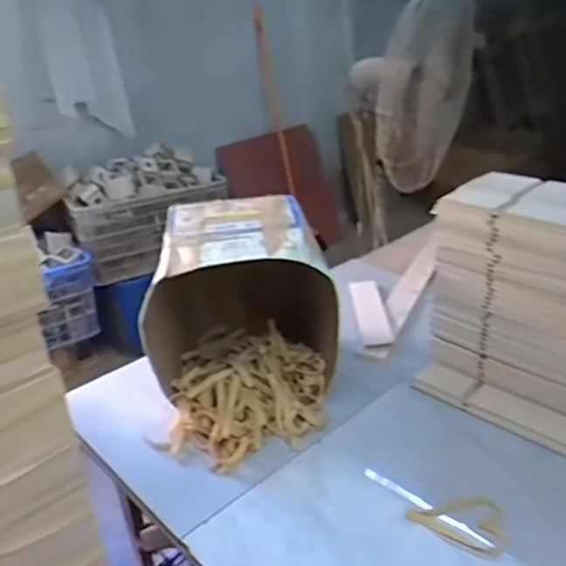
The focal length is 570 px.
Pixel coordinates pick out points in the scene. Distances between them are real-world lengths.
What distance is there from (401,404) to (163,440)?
14.85 inches

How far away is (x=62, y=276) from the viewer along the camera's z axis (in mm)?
2019

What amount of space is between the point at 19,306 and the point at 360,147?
61.12 inches

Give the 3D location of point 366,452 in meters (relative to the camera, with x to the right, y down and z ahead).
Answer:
(0.122, 0.247, 0.839)

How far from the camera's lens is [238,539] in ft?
2.34

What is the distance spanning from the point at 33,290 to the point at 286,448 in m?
0.52

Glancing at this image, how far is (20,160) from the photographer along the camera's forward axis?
1.95 metres

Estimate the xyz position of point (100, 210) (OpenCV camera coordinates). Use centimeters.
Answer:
(-66.3, -26.1, 208.2)

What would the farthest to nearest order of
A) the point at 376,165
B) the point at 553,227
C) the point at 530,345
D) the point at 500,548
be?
the point at 376,165 > the point at 530,345 > the point at 553,227 > the point at 500,548

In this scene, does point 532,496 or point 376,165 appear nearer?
point 532,496

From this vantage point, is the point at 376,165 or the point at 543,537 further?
the point at 376,165

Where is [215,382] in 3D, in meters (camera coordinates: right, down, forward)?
(-0.106, 0.155, 0.898)

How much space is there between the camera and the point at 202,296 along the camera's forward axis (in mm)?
1060

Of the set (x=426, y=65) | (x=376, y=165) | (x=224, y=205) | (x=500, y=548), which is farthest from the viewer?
(x=376, y=165)

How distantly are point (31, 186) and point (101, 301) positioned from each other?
1.570ft

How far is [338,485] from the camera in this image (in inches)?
30.76

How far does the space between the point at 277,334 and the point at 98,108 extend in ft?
5.50

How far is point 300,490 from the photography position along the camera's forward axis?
782 mm

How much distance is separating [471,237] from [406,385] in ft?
0.89

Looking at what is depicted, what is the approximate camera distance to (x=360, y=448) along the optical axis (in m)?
0.85

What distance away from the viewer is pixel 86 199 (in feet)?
6.97

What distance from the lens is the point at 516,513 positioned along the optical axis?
72.6cm

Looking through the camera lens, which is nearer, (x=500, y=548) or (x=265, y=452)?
(x=500, y=548)
